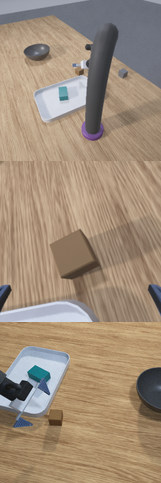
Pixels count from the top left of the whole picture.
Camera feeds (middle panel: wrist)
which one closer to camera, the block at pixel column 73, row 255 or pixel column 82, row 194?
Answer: the block at pixel column 73, row 255
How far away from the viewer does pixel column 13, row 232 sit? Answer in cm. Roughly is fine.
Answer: 22 cm
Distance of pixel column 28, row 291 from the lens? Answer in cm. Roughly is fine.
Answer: 19 cm
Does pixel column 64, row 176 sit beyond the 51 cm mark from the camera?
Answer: nope
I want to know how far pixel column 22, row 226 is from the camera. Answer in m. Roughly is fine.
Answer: 0.22 m
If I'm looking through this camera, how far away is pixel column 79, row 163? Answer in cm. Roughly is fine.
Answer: 23 cm
